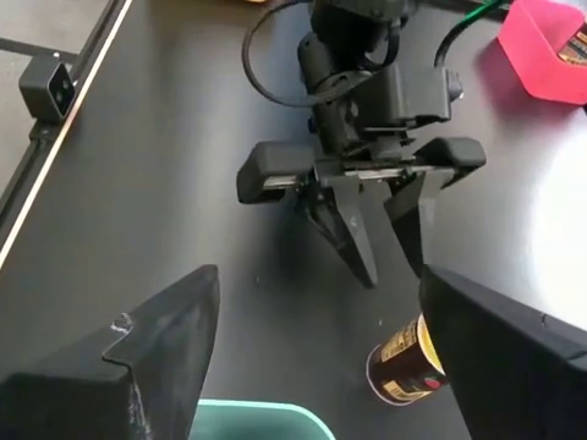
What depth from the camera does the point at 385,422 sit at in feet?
1.026

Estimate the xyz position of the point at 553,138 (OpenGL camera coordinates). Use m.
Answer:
(0.372, 0.116, -0.566)

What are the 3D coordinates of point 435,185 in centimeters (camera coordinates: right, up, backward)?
(10.6, 2.6, -29.6)

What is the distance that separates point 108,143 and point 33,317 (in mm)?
183

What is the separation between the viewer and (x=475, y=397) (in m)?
0.083

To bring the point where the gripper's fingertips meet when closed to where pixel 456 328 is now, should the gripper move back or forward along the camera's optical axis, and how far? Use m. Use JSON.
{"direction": "back", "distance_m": 0.021}

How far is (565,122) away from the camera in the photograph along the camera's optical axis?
23.47 inches

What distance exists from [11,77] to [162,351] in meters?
1.852

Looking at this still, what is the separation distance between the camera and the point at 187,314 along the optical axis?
0.079m

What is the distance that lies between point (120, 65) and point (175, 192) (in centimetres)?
19.7

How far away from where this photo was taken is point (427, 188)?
293mm

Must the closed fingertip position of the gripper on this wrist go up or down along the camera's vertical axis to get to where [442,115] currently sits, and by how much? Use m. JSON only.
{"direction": "up", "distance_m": 0.084}

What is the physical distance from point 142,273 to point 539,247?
0.420 meters

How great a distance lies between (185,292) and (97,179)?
341mm

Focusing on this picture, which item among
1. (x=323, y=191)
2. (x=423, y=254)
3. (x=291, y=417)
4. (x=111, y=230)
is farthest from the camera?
(x=111, y=230)

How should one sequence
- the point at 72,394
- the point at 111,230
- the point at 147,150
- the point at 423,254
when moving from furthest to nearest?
the point at 147,150, the point at 111,230, the point at 423,254, the point at 72,394

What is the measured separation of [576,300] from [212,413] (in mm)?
391

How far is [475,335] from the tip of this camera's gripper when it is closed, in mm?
39

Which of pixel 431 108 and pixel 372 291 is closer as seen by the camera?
pixel 431 108

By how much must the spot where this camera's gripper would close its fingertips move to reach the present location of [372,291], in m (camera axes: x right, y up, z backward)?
(0.063, -0.049, -0.264)

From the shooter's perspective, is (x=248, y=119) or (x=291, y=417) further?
(x=248, y=119)

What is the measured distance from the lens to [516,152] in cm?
53.2

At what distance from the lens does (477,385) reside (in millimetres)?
82

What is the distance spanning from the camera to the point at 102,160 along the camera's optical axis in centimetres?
39.2

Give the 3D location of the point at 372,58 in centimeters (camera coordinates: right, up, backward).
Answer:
(6.0, 12.3, -30.1)

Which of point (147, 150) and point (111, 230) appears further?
point (147, 150)

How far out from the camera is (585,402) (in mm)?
57
